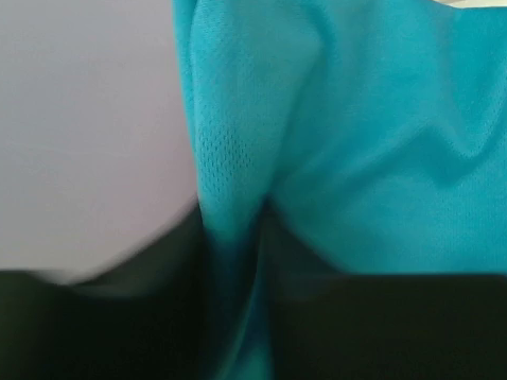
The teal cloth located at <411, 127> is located 7.9 centimetres from the end effector's fingertips.
